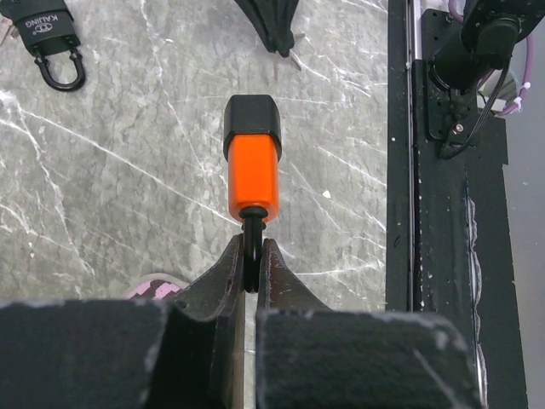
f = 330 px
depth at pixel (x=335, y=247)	364 mm
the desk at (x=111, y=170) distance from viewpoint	349 mm
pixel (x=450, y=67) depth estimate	404 mm
